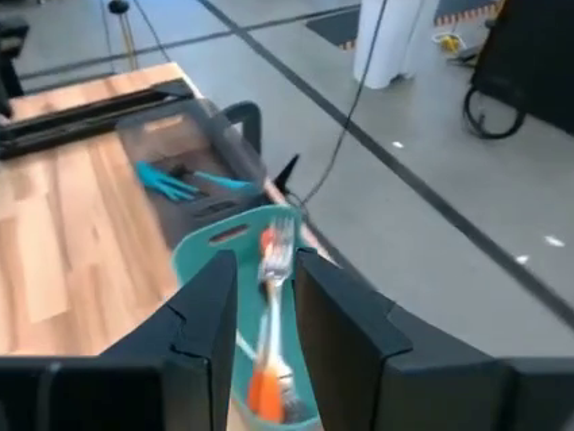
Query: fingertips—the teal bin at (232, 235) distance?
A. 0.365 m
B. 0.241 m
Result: A
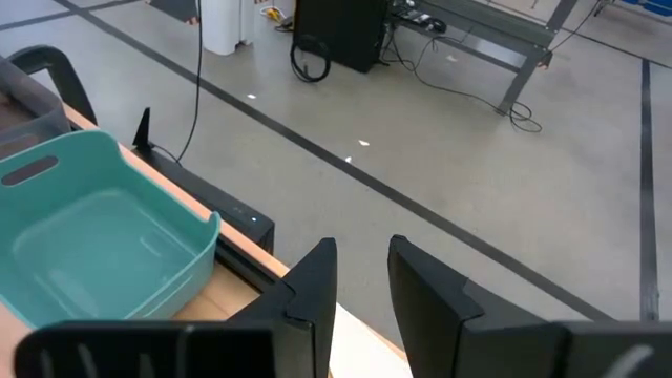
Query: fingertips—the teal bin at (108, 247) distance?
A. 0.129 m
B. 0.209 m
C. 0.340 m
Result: C
